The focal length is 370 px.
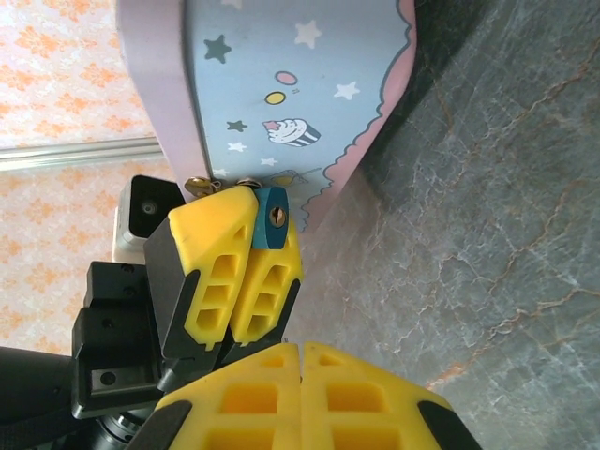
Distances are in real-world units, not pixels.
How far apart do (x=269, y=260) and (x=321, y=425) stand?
3.82 inches

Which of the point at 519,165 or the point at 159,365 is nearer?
the point at 519,165

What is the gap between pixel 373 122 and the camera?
0.389 feet

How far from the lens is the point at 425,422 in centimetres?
5.8

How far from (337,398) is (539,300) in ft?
0.300

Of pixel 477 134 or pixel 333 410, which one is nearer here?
pixel 333 410

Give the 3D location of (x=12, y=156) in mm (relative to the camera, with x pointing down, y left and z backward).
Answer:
(-135, 598, -745)

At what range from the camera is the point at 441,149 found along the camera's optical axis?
16.0 cm

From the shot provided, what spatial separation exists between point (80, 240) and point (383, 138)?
748 mm

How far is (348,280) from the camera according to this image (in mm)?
284

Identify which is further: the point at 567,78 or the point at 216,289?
the point at 216,289

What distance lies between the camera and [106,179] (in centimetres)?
80.1

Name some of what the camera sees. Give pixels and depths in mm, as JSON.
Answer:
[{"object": "padlock", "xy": [273, 217], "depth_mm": 143}]

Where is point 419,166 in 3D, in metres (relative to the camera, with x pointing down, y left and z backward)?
(-0.027, -0.056, -0.177)

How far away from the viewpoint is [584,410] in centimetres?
11.6

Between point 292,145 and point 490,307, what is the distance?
102 mm

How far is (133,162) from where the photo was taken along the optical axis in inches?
32.58

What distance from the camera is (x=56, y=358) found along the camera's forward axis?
8.01 inches
